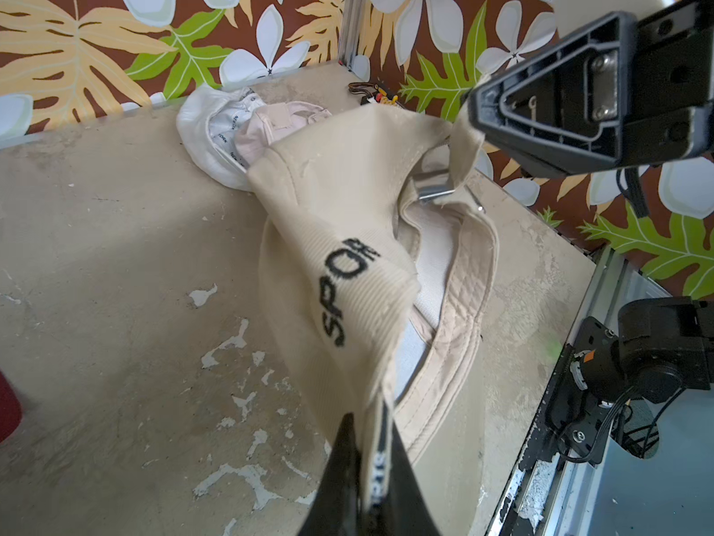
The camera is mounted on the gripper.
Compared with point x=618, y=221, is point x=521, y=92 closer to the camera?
yes
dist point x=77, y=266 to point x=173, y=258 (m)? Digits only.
0.092
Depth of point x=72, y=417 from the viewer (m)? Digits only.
0.280
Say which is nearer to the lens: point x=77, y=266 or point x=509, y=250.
point x=77, y=266
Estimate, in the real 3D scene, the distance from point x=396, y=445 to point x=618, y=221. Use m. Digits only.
0.688
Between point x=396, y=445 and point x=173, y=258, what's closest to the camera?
point x=396, y=445
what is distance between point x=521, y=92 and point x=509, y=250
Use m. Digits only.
0.387
